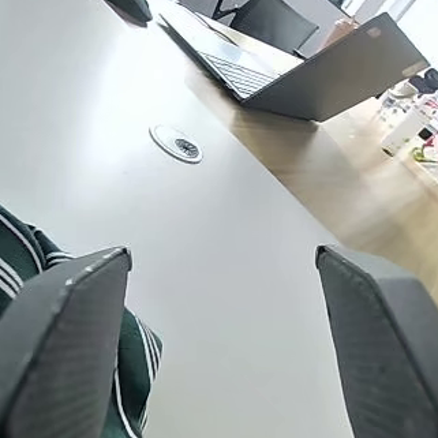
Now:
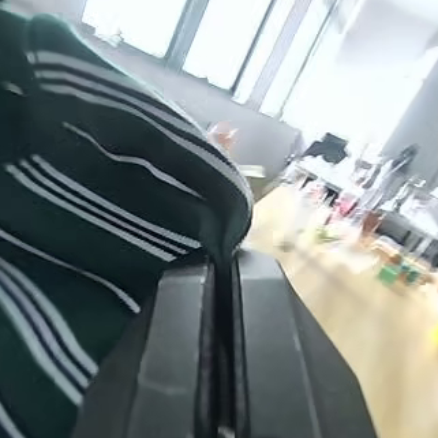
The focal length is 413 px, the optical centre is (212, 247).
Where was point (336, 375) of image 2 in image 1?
on the gripper
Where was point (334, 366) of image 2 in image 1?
on the gripper
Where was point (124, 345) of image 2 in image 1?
on the gripper
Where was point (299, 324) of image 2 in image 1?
on the gripper
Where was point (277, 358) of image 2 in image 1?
on the gripper
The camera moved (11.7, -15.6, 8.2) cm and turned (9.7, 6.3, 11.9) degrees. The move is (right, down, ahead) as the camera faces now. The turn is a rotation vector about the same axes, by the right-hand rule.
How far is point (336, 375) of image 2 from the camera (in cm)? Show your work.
Same point in image 1: it moves with the camera, so can't triangulate
Depth by eye: about 6.2 cm
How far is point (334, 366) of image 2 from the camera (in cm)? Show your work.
Same point in image 1: it moves with the camera, so can't triangulate
Depth by eye: about 6.4 cm
